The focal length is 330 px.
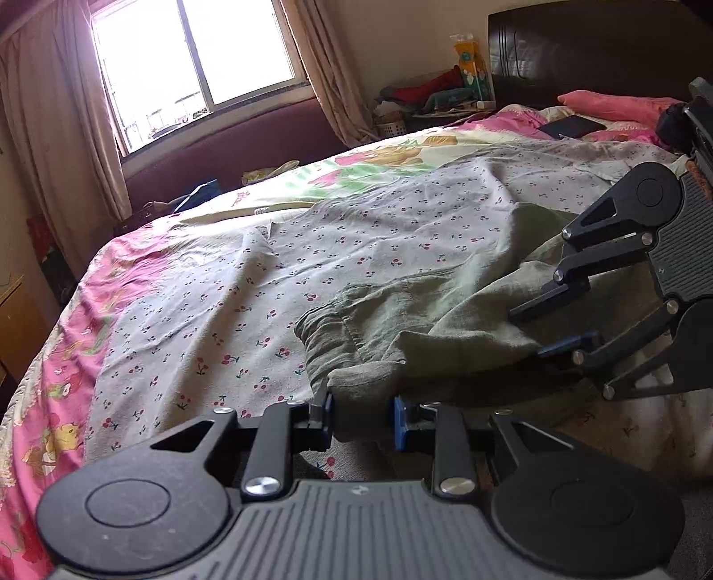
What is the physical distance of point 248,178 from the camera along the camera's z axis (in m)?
1.81

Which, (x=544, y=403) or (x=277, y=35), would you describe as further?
(x=277, y=35)

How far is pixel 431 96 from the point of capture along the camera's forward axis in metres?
1.61

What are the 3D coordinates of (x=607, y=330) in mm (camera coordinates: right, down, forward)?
(174, 14, 186)

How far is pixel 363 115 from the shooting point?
6.419 feet

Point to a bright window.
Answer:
[192,54]

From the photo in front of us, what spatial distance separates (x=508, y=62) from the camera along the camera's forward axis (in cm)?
118.0

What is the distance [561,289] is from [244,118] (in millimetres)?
2255

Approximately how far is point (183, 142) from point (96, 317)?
5.767 ft

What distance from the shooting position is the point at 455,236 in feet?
1.36

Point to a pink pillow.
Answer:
[611, 105]

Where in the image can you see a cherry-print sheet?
(214, 286)

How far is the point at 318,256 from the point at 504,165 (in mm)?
452

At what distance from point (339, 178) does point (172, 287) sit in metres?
0.49

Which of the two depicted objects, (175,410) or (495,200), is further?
(495,200)

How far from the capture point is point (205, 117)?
5.730ft

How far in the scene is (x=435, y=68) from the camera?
178.5 centimetres

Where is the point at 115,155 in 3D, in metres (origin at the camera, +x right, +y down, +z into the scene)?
(-1.496, -0.948, 1.466)

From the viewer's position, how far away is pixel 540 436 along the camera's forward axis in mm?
79

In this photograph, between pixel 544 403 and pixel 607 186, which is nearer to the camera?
pixel 544 403

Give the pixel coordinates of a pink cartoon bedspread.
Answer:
[54,366]

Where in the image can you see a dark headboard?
(579, 49)
